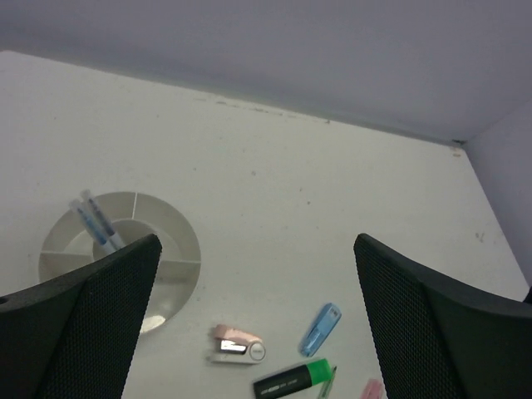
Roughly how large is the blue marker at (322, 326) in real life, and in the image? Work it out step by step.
True size ≈ 8.5 cm
Opposite edges: (303, 355), (336, 306)
Apparent size = √((336 − 303)² + (355 − 306)²) = 59 px
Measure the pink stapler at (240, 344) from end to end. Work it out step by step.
True size ≈ 5.6 cm
Opposite edges: (217, 343), (263, 345)
Apparent size = √((263 − 217)² + (345 − 343)²) = 46 px
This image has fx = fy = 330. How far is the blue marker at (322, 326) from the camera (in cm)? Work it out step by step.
Distance = focal length × true size / apparent size = 330 × 8.5 / 59 = 47.5 cm
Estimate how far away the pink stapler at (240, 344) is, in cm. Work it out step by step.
Distance = focal length × true size / apparent size = 330 × 5.6 / 46 = 40.2 cm
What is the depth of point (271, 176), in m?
0.56
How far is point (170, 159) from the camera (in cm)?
49.2
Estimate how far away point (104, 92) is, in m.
0.50
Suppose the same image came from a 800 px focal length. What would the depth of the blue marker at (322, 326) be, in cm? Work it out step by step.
Distance = focal length × true size / apparent size = 800 × 8.5 / 59 = 115.3 cm
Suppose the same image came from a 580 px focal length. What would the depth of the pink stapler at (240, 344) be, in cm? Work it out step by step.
Distance = focal length × true size / apparent size = 580 × 5.6 / 46 = 70.6 cm
